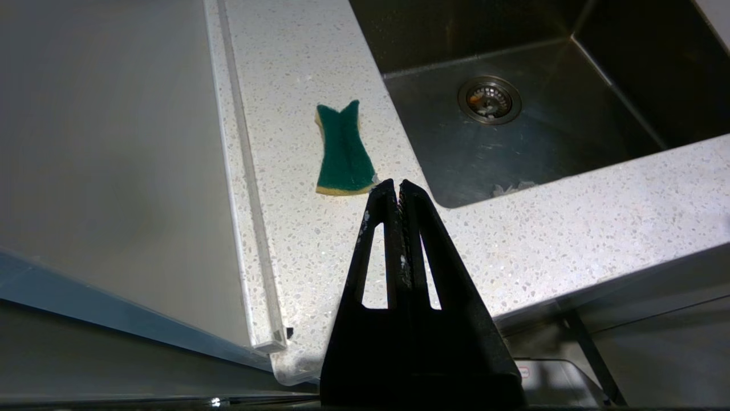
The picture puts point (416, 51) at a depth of 67.3 cm.
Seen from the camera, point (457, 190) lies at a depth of 59.4 cm.
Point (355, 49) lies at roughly 43.1 cm from the camera.
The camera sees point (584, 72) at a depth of 70.9 cm.
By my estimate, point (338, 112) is 38.8 cm from the camera.
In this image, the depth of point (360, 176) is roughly 35.0 cm.
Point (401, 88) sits 69.7 cm from the camera.
